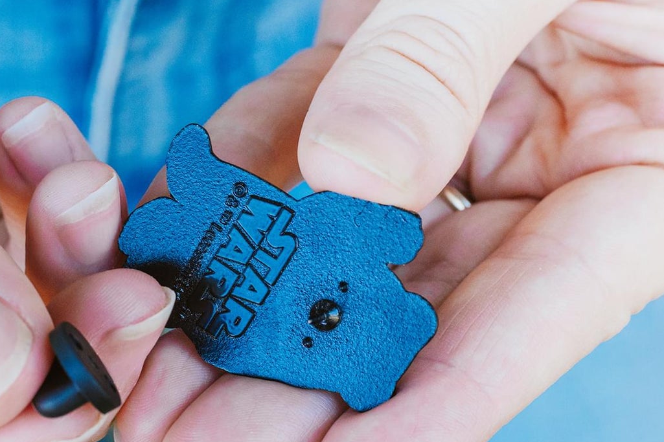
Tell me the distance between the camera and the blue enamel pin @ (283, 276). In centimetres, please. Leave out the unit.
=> 17.7
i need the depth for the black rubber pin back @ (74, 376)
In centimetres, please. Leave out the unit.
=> 14.3
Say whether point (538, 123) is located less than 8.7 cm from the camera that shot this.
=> no
